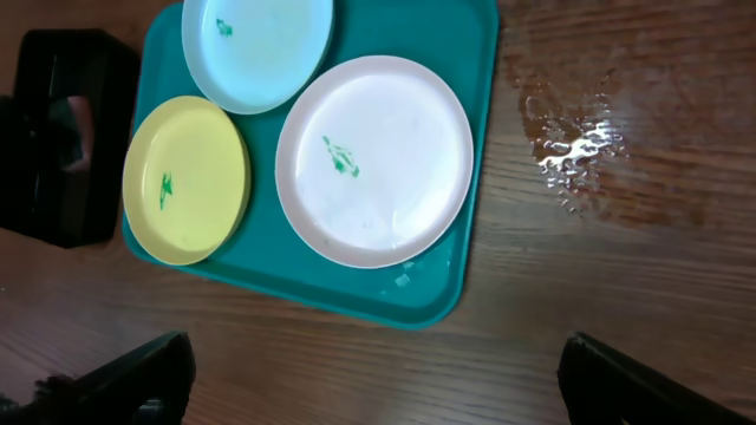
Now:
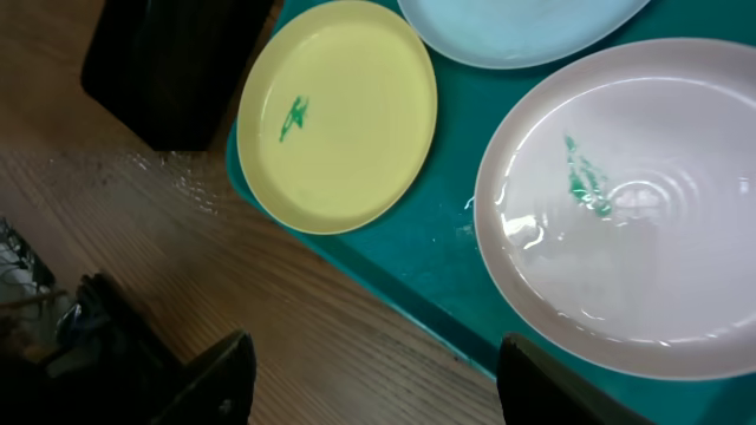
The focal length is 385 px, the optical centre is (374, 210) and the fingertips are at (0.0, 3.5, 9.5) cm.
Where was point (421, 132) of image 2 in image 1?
[241, 168]
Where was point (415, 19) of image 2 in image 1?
[216, 97]
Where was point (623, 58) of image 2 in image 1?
[330, 77]
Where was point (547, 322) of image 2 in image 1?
[354, 257]
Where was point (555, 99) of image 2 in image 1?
[308, 115]
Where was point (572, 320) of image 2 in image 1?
[365, 248]
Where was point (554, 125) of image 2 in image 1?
[314, 132]
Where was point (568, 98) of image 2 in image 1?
[315, 112]
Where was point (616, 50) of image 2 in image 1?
[326, 74]
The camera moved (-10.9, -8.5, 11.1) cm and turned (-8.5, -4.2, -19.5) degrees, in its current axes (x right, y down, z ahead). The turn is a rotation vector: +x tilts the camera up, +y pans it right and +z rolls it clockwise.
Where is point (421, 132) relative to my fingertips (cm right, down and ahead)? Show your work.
Match in image 1: (241, 168)
Lens distortion: small
Corrected for the turn = (241, 168) rotated by (8.5, 4.2, 19.5) degrees = (299, 73)
Parallax in x = 299 − 421 = -122 px
Pixels from centre = 299 − 374 = -75 px
Depth = (focal length × move right − pixels from centre × move ahead) ÷ parallax = (385 × (-10.9) − (-75) × 11.1) ÷ (-122) = (-4196.5 − (-832.5)) ÷ (-122) = -3364 ÷ (-122) = 27.6 cm
Right of the camera = (x − centre x) × depth ÷ focal length = (421 − 374) × 27.6 ÷ 385 = 3.4 cm
Down from the camera = (y − centre y) × depth ÷ focal length = (132 − 210) × 27.6 ÷ 385 = -5.6 cm
From the fingertips = (right, down, depth) − fingertips = (3.4, -5.6, 27.6) − (0.0, 3.5, 9.5) = (3.4, -9.1, 18.1) cm
Would the fingertips close on that exact spot? no
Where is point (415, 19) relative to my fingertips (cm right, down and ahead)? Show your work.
Match in image 1: (216, 97)
Lens distortion: small
Corrected for the turn = (216, 97) rotated by (8.5, 4.2, 19.5) degrees = (296, -9)
Parallax in x = 296 − 415 = -119 px
Pixels from centre = 296 − 374 = -78 px
Depth = (focal length × move right − pixels from centre × move ahead) ÷ parallax = (385 × (-10.9) − (-78) × 11.1) ÷ (-119) = (-4196.5 − (-865.8)) ÷ (-119) = -3330.7 ÷ (-119) = 28.0 cm
Right of the camera = (x − centre x) × depth ÷ focal length = (415 − 374) × 28.0 ÷ 385 = 3.0 cm
Down from the camera = (y − centre y) × depth ÷ focal length = (19 − 210) × 28.0 ÷ 385 = -13.9 cm
From the fingertips = (right, down, depth) − fingertips = (3.0, -13.9, 28.0) − (0.0, 3.5, 9.5) = (3.0, -17.4, 18.5) cm
Would the fingertips close on that exact spot? no
